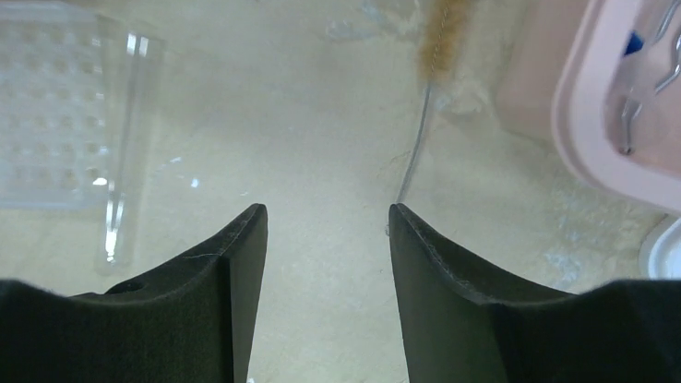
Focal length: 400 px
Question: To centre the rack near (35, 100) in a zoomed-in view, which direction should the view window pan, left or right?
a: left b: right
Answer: a

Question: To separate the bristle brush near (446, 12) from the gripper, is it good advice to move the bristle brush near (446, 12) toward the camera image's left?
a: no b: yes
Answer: a

